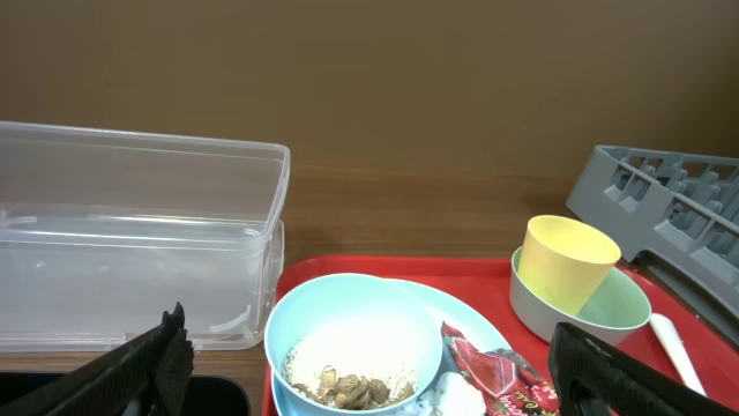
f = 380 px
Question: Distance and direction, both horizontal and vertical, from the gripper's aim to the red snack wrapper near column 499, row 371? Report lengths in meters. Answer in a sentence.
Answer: The offset is 0.097 meters to the right and 0.159 meters down.

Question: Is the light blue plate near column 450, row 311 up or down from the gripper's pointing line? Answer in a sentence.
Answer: In the gripper's frame, the vertical direction toward the light blue plate near column 450, row 311 is down.

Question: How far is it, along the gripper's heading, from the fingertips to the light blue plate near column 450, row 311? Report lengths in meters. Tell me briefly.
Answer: 0.192 meters from the fingertips.

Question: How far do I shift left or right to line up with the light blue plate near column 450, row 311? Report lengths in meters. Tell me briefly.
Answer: Just about 0.073 meters to the right.

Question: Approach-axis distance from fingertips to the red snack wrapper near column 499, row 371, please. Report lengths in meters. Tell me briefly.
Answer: 0.126 meters ahead.

